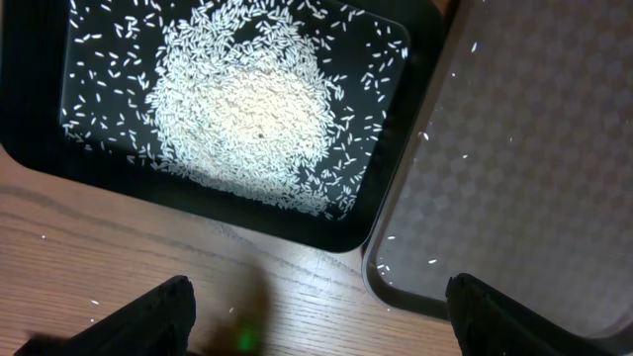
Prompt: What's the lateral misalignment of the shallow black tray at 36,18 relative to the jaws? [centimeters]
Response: Around 19.1 cm left.

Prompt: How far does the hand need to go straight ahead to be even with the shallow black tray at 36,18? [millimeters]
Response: 171 mm forward.

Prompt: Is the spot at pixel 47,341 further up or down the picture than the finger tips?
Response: The spot at pixel 47,341 is further down in the picture.

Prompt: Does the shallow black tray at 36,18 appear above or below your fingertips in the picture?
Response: The shallow black tray at 36,18 appears above the fingertips in the picture.

